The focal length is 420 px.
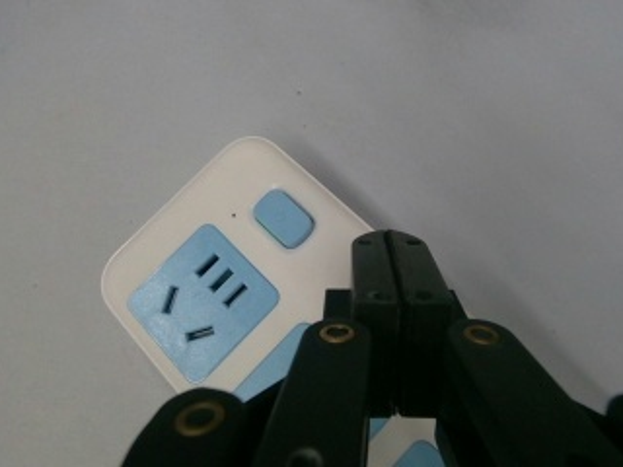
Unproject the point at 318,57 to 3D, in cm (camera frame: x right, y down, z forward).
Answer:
(0.3, -7.1, 17.1)

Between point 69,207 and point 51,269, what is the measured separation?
0.025 m

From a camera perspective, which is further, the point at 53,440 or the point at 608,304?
the point at 53,440

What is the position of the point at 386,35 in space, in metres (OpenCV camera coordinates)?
(0.030, -0.079, 0.167)

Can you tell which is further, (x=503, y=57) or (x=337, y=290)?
(x=503, y=57)

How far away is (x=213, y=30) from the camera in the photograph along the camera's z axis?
185 mm

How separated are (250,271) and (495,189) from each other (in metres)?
0.088

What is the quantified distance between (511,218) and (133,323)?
0.123m

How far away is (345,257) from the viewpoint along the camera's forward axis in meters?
0.116

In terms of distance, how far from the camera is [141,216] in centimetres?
16.7

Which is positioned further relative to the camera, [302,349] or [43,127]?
[43,127]

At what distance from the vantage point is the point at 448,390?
0.222 ft

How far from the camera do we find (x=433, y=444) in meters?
0.099

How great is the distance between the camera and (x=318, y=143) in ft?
0.526

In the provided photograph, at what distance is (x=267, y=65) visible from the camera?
0.174m

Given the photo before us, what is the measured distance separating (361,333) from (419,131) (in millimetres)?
105

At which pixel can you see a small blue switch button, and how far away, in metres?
(283, 218), 0.122 metres

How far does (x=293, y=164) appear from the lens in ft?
0.421
